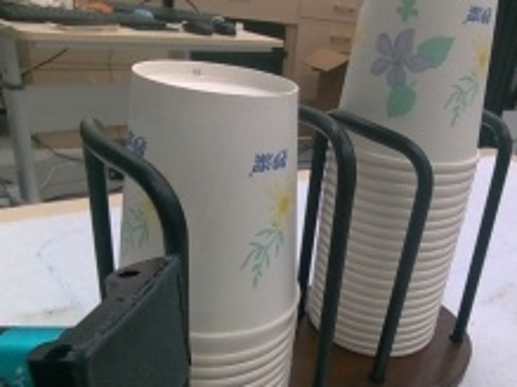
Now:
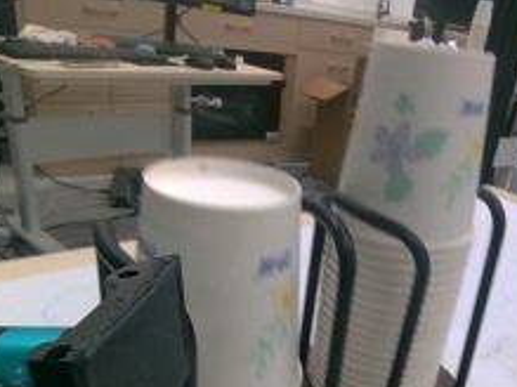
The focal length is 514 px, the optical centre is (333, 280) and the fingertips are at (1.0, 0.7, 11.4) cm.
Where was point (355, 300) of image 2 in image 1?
[354, 220]
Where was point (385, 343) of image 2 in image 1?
[385, 270]
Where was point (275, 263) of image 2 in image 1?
[270, 159]
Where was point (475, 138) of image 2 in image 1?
[481, 48]
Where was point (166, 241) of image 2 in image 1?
[155, 132]
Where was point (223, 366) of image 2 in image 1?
[216, 272]
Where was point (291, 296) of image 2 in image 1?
[288, 200]
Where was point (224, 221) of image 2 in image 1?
[217, 107]
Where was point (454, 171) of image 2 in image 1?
[459, 83]
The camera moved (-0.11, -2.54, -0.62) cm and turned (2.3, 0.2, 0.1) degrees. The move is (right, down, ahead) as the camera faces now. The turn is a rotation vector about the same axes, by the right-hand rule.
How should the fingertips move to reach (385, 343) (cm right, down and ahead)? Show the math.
In image 1: (385, 270)
Lens distortion: small
With the camera's turn undone = (385, 270) rotated by (-2.3, -0.2, -0.1) degrees = (383, 291)
Disparity in y = 291 - 343 = -52 px
Pixels from centre = 291 - 280 = 11 px
Depth = (focal length * move down - pixels from centre * move ahead) / disparity = (514 * (-2.54) - 11 * (-0.62)) / (-52) = (-1305.56 - (-6.82)) / (-52) = -1298.74 / (-52) = 25.0 cm
Right of the camera = (x - centre x) * depth / focal length = (385 - 333) * 25.0 / 514 = 2.5 cm
Down from the camera = (y - centre y) * depth / focal length = (343 - 280) * 25.0 / 514 = 3.1 cm
From the fingertips = (right, down, depth) - fingertips = (2.5, 3.1, 25.0) - (1.0, 0.7, 11.4) = (1.5, 2.4, 13.6) cm
Between the fingers? no
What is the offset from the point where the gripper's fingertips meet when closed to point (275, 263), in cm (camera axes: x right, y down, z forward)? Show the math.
In image 1: (270, 159)
Lens distortion: small
With the camera's turn undone = (270, 159) rotated by (-2.3, -0.2, -0.1) degrees = (269, 181)
Disparity in y = 181 - 263 = -82 px
Pixels from centre = 181 - 280 = -99 px
Depth = (focal length * move down - pixels from centre * move ahead) / disparity = (514 * (-2.54) - (-99) * (-0.62)) / (-82) = (-1305.56 - 61.38) / (-82) = -1366.94 / (-82) = 16.7 cm
Right of the camera = (x - centre x) * depth / focal length = (275 - 333) * 16.7 / 514 = -1.9 cm
Down from the camera = (y - centre y) * depth / focal length = (263 - 280) * 16.7 / 514 = -0.6 cm
From the fingertips = (right, down, depth) - fingertips = (-1.9, -0.6, 16.7) - (1.0, 0.7, 11.4) = (-2.9, -1.3, 5.3) cm
Between the fingers? no
